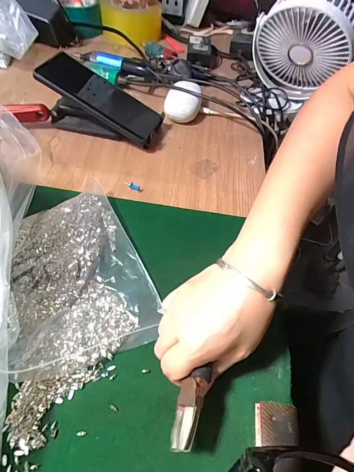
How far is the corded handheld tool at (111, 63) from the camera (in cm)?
53.7
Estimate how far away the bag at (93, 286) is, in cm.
29.8
